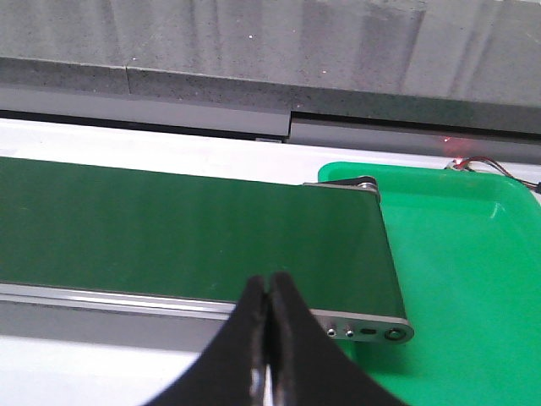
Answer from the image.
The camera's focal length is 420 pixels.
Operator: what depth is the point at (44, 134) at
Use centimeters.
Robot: Around 58.1 centimeters.
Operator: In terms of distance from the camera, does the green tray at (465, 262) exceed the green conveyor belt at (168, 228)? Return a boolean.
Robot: True
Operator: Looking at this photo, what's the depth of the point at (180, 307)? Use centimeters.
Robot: Looks like 31.1 centimeters.
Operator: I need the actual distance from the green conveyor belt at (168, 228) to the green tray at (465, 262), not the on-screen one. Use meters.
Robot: I get 0.315 meters.
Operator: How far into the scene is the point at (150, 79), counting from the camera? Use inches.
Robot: Around 21.8 inches.
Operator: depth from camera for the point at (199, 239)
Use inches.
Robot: The point at (199, 239) sits about 14.0 inches away.
